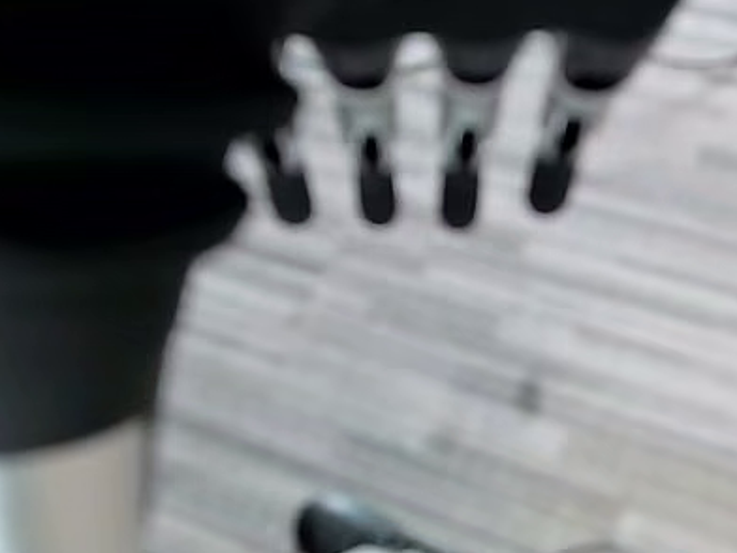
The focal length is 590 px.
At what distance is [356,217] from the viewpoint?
2.492ft

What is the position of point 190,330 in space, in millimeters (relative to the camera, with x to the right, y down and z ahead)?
(-210, 65, 726)

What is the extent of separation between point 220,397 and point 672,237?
1.837 feet

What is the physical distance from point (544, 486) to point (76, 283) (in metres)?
0.601

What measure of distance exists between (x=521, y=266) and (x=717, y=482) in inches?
12.10

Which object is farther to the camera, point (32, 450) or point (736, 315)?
point (736, 315)

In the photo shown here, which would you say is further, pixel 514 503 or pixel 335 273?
pixel 335 273

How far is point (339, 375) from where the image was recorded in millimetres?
674

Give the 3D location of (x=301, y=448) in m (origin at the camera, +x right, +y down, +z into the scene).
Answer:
(-0.071, 0.187, 0.643)

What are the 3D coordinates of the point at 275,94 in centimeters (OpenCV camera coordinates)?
(-1.0, -2.0, 6.8)

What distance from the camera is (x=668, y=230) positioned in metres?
0.688

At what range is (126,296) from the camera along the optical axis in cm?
7.1

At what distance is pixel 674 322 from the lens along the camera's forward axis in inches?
25.18

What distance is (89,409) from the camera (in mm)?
79

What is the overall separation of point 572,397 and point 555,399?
18 millimetres

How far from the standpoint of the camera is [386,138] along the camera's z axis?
0.150 meters

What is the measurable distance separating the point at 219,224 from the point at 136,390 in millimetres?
26

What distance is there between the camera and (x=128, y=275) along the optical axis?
7.0 cm

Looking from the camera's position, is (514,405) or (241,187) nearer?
(241,187)

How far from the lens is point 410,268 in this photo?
718 mm

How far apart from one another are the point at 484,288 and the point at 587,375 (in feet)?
0.503

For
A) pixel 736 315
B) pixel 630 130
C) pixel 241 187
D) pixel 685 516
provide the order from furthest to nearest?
pixel 630 130 → pixel 736 315 → pixel 685 516 → pixel 241 187

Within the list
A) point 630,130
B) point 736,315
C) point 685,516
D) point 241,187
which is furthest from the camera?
point 630,130
